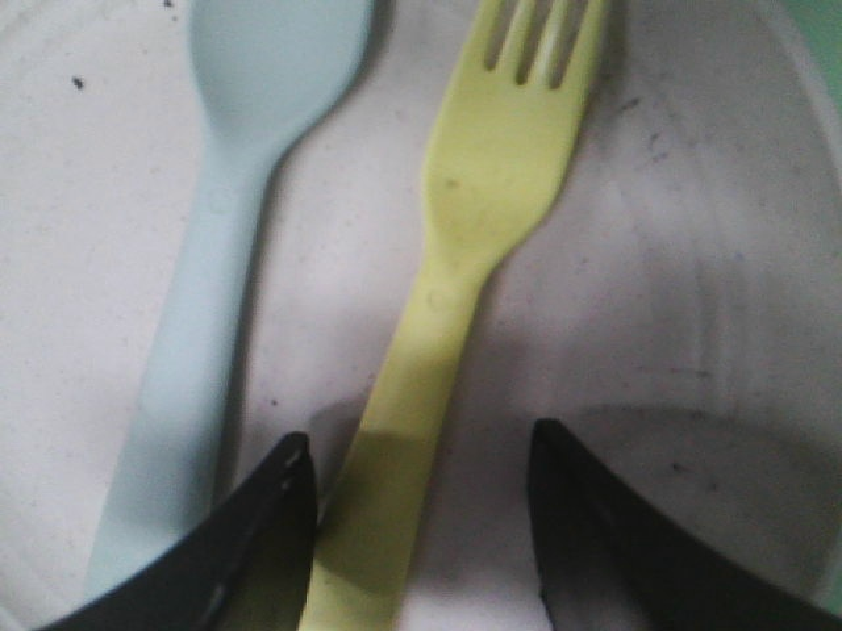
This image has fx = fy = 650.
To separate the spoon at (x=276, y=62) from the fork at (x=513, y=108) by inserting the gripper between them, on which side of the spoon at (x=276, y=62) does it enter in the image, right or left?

Right.

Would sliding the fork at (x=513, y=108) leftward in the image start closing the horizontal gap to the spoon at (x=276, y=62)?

Yes.

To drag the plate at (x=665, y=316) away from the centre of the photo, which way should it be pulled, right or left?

Right.

